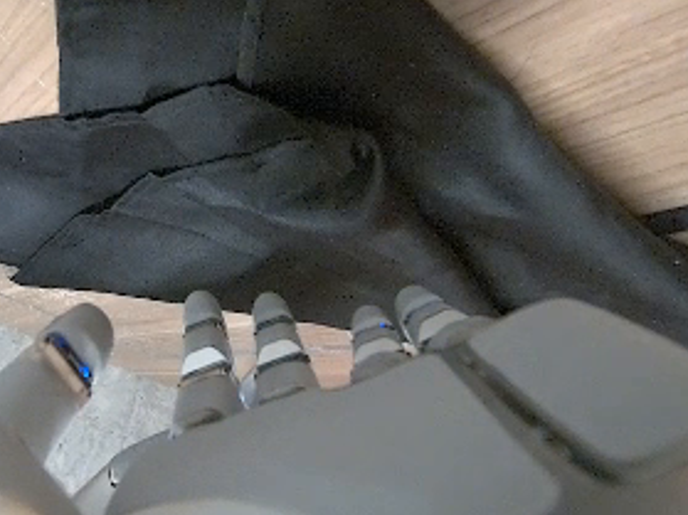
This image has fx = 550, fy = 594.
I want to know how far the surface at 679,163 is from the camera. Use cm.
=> about 26.2 centimetres
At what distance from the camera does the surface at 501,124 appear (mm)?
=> about 229 millimetres
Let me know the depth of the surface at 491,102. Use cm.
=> about 22.1 centimetres
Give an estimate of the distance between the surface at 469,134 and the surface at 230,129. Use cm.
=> about 10.0 centimetres
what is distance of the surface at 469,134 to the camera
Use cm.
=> about 23.5 centimetres
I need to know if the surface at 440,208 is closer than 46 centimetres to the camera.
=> yes
